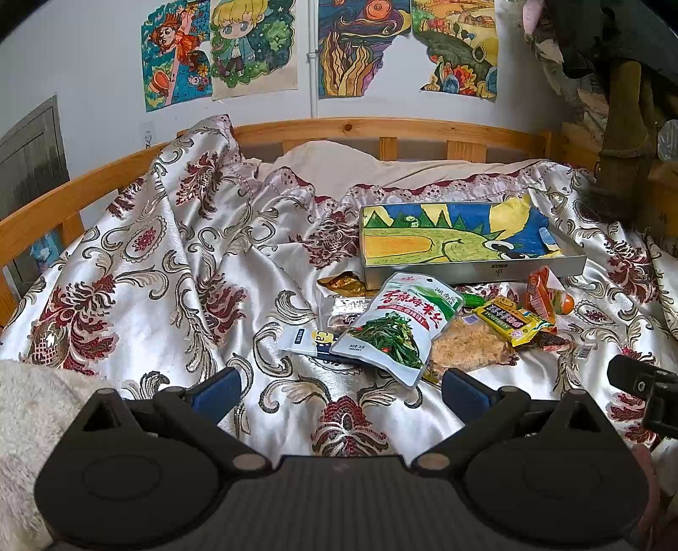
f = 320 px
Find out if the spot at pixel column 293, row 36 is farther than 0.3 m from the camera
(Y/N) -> Y
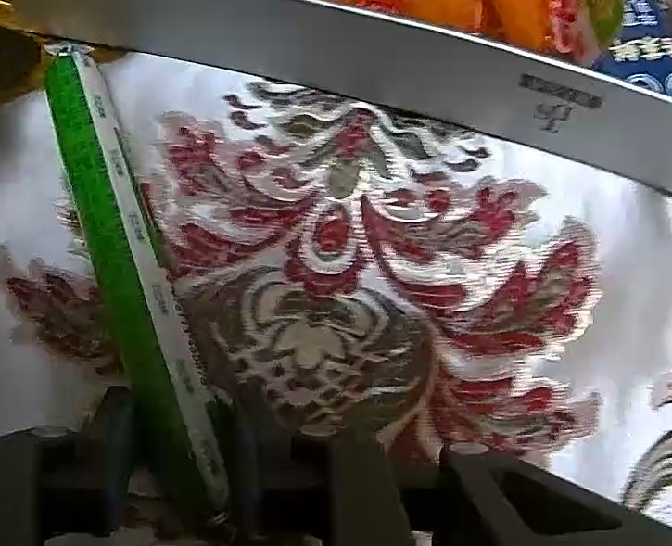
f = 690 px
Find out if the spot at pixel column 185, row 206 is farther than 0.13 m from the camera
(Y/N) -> Y
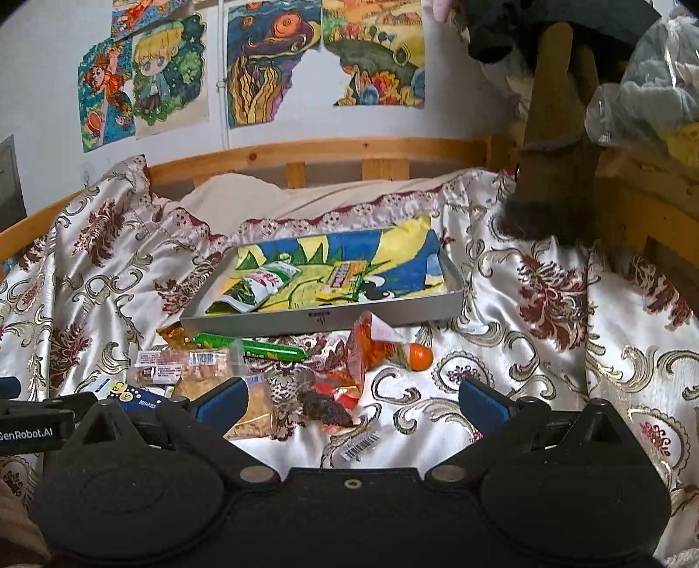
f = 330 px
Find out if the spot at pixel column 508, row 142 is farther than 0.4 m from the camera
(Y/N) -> Y
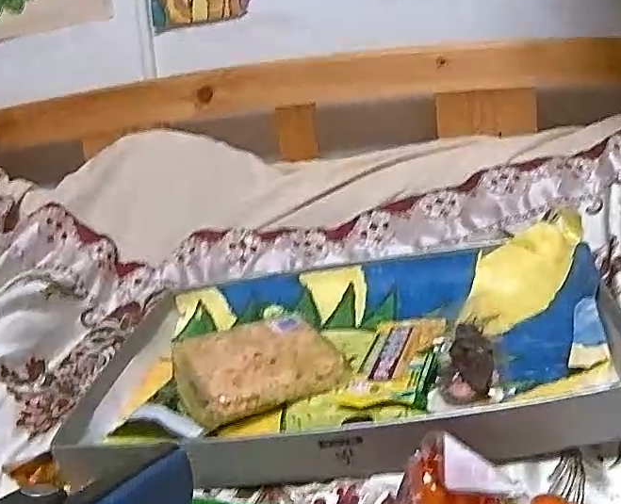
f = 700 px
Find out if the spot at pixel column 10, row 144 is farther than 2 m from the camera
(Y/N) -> N
